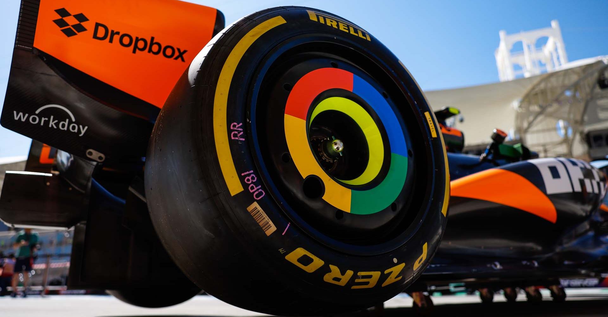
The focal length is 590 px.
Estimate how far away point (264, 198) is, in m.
1.221
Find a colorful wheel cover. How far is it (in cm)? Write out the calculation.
Position in the image: (368, 128)
Edge pixels: (307, 74), (387, 206)
Size in pixels = √((387 - 307)² + (206 - 74)²) = 154 px
Real size ≈ 37.7 cm
Depth = focal length × real size / size in pixels = 590 × 37.7 / 154 = 144.4 cm
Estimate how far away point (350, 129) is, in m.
1.507
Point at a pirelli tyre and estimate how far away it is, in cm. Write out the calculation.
Position in the image: (298, 167)
Edge pixels: (228, 29), (366, 306)
Size in pixels = √((366 - 228)² + (306 - 29)²) = 309 px
Real size ≈ 69.4 cm
Depth = focal length × real size / size in pixels = 590 × 69.4 / 309 = 132.5 cm
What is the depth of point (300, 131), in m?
1.352
